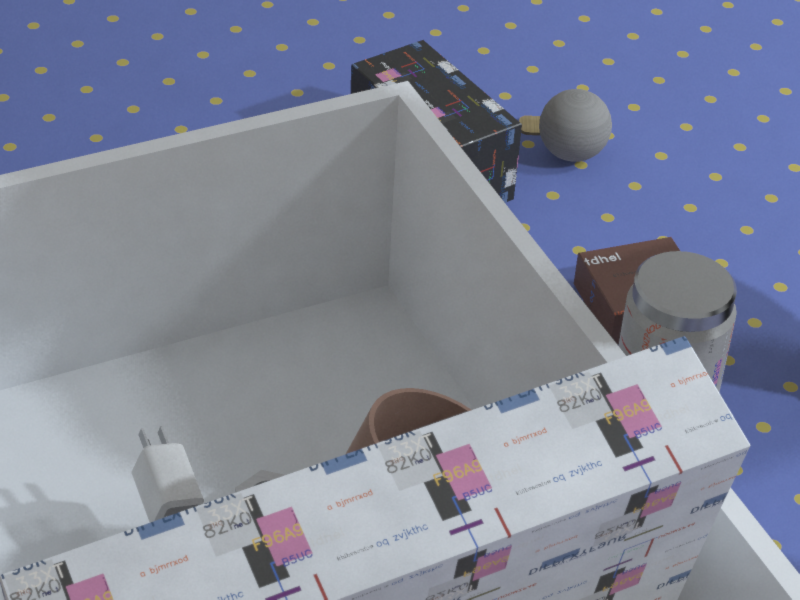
Q1. the charger at pixel (165, 478) vs the ball at pixel (575, 125), which is further away
A1. The ball

Q2. Distance of the spot at pixel (240, 350) from the lens? Roughly is fine.
A2. 1.3 metres

Q3. Where along the depth axis is the spot at pixel (182, 112), counting from the camera? Roughly is fine.
A3. 1.5 metres

Q4. depth of the spot at pixel (547, 325)
Roughly is fine.
A4. 1.1 metres

Q5. From the camera, how far is the spot at pixel (247, 428)? Roughly is fine.
A5. 1.2 metres

